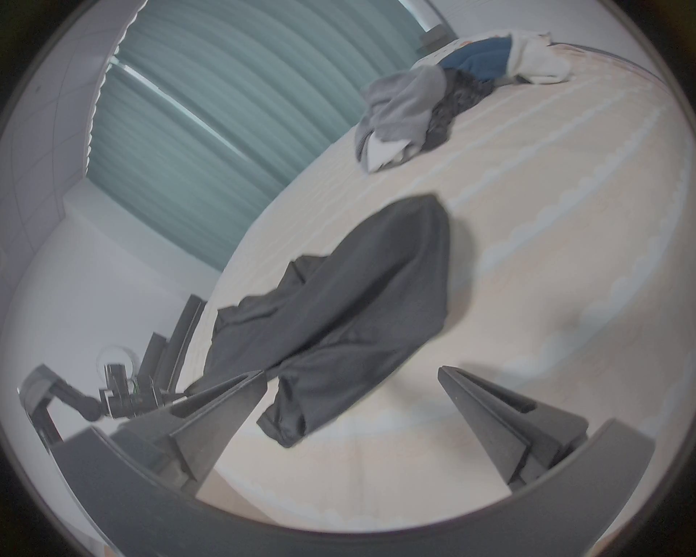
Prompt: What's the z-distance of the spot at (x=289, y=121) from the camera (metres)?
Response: 1.115m

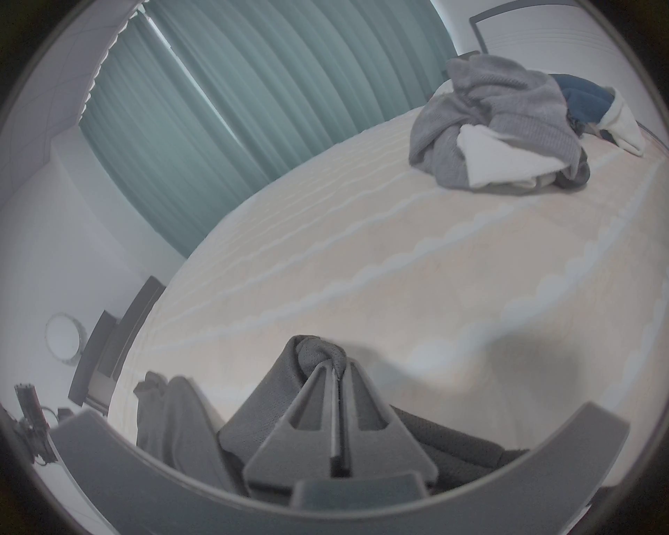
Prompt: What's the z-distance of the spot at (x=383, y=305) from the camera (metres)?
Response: 0.123m

